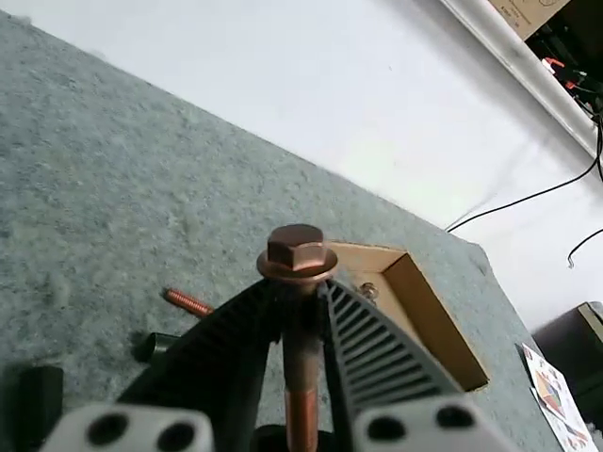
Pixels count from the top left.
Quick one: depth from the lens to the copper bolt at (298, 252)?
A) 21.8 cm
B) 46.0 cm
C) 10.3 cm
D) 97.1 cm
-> C) 10.3 cm
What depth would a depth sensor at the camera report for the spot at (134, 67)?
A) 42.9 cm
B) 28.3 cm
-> A) 42.9 cm
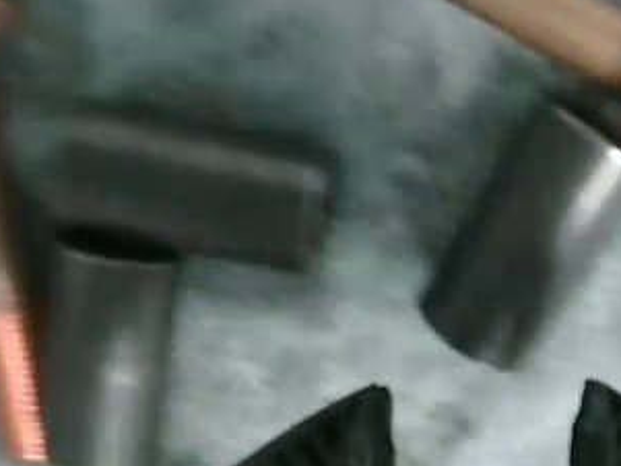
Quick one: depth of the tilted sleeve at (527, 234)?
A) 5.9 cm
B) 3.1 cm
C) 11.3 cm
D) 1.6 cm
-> C) 11.3 cm
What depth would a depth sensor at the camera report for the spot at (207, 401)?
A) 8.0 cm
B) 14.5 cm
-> B) 14.5 cm
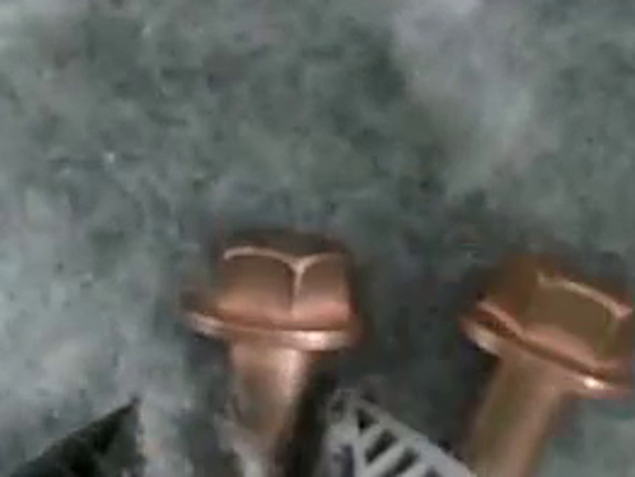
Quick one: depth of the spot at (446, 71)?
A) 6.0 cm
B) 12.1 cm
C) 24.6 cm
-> B) 12.1 cm
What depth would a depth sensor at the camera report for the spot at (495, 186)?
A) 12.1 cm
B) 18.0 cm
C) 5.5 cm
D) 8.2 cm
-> A) 12.1 cm
